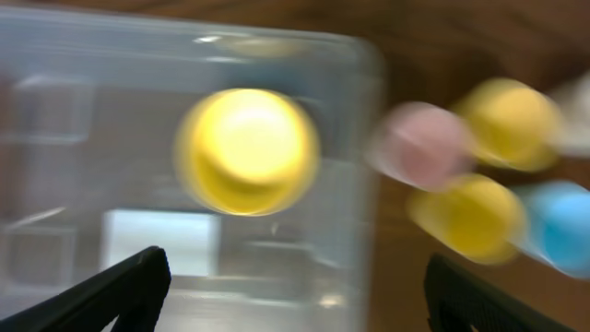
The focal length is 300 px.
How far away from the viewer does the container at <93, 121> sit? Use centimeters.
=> about 34.6 centimeters
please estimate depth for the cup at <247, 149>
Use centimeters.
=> about 29.7 centimeters
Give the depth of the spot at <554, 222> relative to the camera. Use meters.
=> about 0.289 meters
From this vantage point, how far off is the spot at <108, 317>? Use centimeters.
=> about 6.7 centimeters
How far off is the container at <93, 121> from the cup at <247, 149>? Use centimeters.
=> about 19.7 centimeters
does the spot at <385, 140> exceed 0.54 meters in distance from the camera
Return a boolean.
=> false
